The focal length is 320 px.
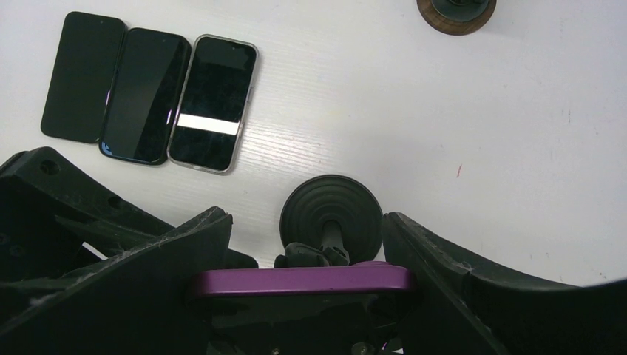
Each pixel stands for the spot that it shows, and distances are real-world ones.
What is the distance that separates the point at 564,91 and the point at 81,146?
56.6 centimetres

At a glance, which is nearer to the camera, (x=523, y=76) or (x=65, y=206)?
(x=65, y=206)

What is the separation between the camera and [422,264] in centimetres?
9.5

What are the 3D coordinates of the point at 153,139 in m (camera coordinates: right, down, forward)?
(-0.176, -0.041, 0.354)

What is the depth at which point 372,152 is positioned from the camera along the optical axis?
365 millimetres

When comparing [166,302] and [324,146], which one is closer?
[166,302]

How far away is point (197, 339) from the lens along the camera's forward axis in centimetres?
10.4

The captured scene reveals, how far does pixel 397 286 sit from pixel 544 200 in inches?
14.56

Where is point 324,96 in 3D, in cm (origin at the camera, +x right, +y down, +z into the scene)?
(1.6, -9.2, 36.8)

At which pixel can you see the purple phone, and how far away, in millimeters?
(299,281), 87 millimeters

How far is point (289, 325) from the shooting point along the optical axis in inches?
3.82

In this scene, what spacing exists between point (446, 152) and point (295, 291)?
1.074 feet

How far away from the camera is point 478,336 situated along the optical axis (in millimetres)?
65

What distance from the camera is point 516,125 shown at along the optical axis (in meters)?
0.369

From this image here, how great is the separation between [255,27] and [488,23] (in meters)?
0.277

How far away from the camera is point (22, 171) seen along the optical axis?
5.36 inches

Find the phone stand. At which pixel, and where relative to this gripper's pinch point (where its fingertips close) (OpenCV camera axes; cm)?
[331,208], offset (2.5, 1.7, 19.8)

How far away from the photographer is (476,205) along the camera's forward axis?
362mm

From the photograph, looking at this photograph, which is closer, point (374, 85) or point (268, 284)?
point (268, 284)
